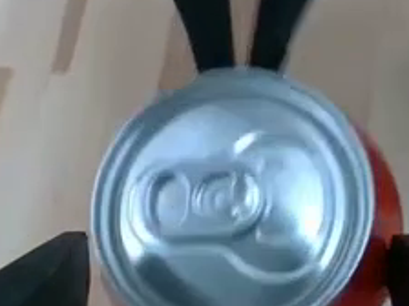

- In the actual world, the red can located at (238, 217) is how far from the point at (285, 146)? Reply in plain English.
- As the crow flies, the red can located at (238, 217) to the point at (285, 146) is 1.4 cm.
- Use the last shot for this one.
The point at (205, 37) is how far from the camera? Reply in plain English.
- The camera sees the point at (205, 37) at a depth of 16.6 cm.
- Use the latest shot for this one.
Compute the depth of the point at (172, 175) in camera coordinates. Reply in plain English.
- The distance from the camera to the point at (172, 175) is 10.2 cm.
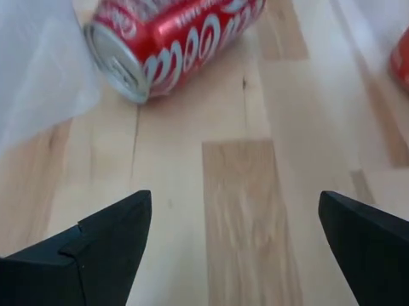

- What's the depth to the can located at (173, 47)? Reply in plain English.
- In this image, the depth of the can located at (173, 47) is roughly 16.0 cm.
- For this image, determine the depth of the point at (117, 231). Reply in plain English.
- The camera sees the point at (117, 231) at a depth of 7.8 cm.
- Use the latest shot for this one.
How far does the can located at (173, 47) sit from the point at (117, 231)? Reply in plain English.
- Measured in 3D, the distance from the point at (117, 231) to the can located at (173, 47) is 11.8 cm.
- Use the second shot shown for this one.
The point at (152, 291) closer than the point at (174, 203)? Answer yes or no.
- yes
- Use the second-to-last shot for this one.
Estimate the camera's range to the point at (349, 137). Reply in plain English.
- The camera sees the point at (349, 137) at a depth of 10.0 cm.
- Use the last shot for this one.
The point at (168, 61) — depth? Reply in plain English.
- The distance between the lens and the point at (168, 61) is 16.2 cm.
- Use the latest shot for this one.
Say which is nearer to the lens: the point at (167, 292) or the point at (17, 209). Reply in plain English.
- The nearer to the camera, of the point at (167, 292) and the point at (17, 209), is the point at (167, 292).
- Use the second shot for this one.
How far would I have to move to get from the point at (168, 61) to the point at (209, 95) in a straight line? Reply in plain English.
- distance from the point at (168, 61) to the point at (209, 95) is roughly 4.8 cm
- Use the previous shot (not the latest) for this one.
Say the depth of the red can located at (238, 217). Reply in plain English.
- The z-distance from the camera to the red can located at (238, 217) is 9.7 cm.
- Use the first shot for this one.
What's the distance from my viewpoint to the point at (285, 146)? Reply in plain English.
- Looking through the camera, the point at (285, 146) is about 9.9 cm away.
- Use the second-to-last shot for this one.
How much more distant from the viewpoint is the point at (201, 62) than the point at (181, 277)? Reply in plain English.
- Depth-wise, the point at (201, 62) exceeds the point at (181, 277) by 7.1 cm.
